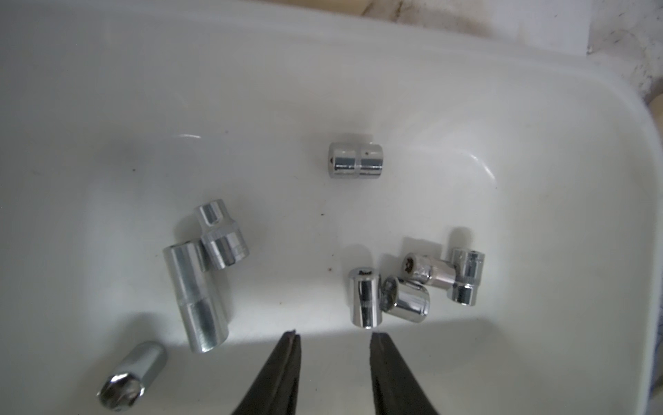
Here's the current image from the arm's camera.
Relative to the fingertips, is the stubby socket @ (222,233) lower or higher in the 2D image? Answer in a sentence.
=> In the 2D image, the stubby socket @ (222,233) appears higher than the fingertips.
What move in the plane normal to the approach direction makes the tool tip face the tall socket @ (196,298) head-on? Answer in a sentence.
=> Shift it 6.4 cm to the left and 0.6 cm up.
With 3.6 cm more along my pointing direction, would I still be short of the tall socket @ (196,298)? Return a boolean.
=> false
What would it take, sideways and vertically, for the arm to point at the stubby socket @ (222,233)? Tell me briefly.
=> Roughly 5.3 cm to the left and 3.0 cm up.
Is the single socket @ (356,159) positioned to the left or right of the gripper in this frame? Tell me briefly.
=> right
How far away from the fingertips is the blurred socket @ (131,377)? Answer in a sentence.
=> The gap is 9.1 cm.
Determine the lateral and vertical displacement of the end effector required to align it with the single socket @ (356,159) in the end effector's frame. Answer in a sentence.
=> The alignment correction needed for the single socket @ (356,159) in the end effector's frame is 1.1 cm to the right and 5.6 cm up.
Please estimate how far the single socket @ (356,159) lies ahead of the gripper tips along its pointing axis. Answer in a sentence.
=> It's 5.5 cm.
